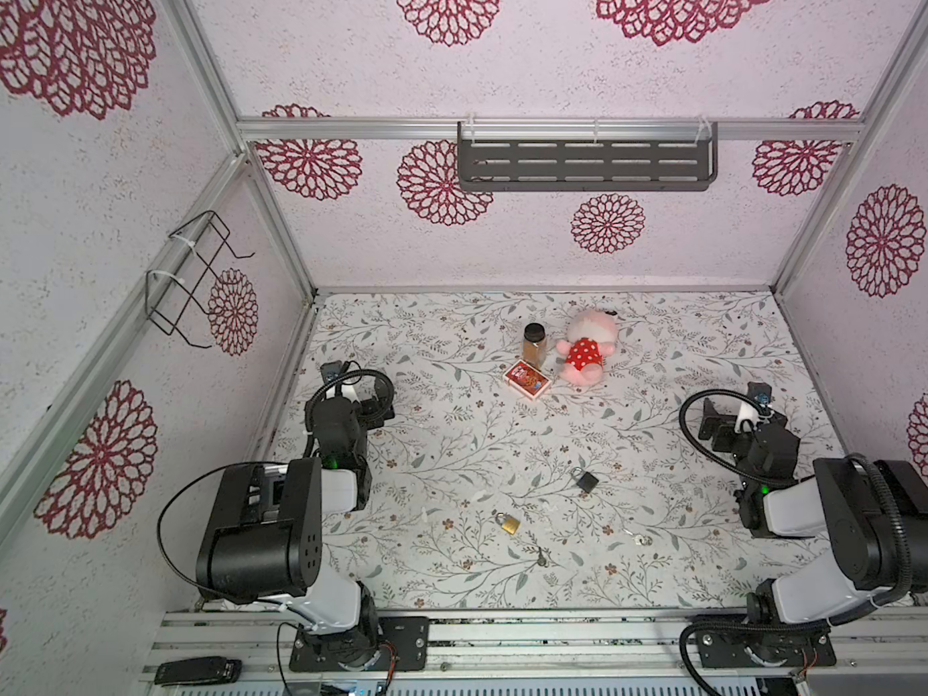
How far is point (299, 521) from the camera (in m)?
0.471
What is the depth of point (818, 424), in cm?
100.3
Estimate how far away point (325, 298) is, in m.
1.242
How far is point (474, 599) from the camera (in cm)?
79.9
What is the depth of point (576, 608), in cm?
78.9
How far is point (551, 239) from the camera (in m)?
1.181
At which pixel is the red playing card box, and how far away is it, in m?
(524, 375), 1.051 m
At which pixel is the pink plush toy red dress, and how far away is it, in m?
(593, 336), 1.063 m
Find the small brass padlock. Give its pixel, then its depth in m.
(510, 524), 0.862 m
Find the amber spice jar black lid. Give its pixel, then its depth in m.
(534, 342), 1.022 m
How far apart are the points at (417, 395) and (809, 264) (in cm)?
95.4
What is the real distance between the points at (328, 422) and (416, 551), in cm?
29.1
